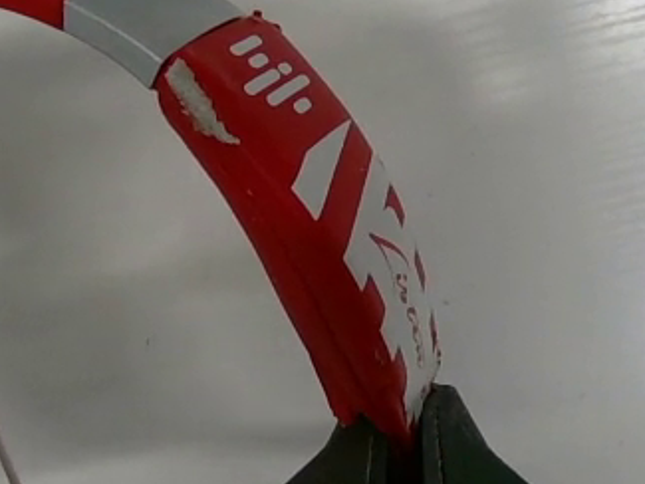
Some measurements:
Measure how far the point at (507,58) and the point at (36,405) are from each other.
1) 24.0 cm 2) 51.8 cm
1
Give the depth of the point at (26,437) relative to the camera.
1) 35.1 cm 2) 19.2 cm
1
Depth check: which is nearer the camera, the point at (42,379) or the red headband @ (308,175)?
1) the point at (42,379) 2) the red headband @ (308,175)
2
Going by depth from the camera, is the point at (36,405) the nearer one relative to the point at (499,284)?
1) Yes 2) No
2
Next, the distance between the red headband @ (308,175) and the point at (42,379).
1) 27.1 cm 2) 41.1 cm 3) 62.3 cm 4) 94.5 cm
1
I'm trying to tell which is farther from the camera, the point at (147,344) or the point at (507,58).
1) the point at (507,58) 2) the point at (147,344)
2
